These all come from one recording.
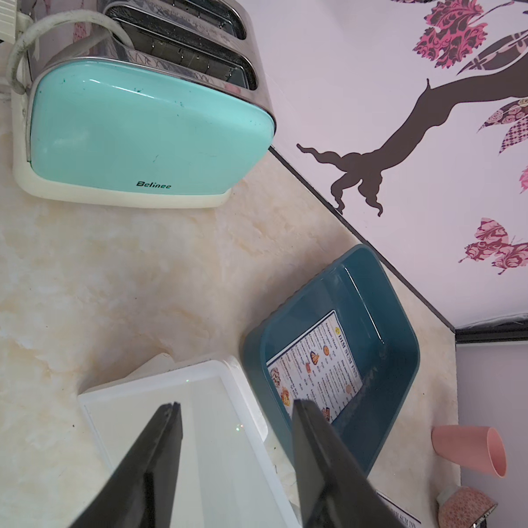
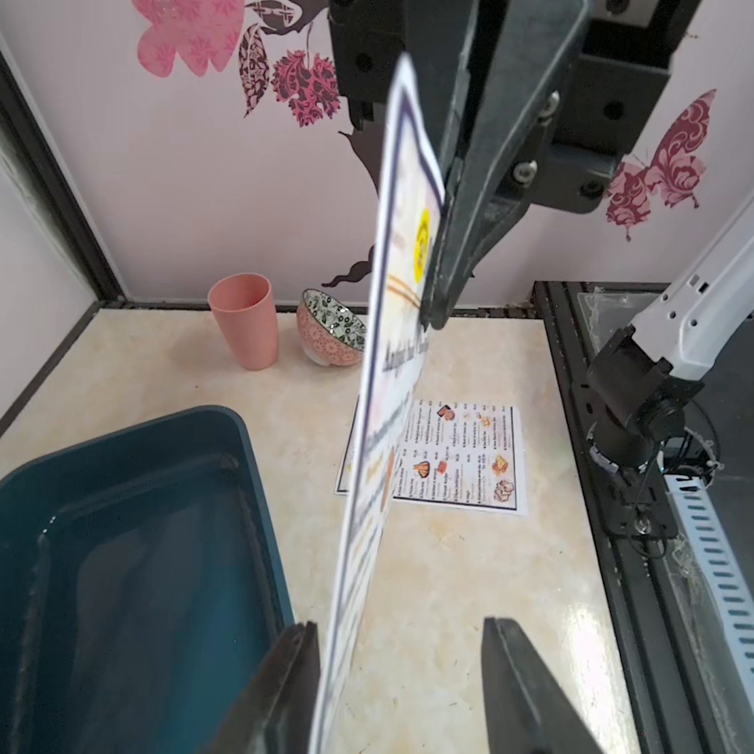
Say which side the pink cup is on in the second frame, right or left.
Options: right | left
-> left
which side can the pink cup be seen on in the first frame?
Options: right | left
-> right
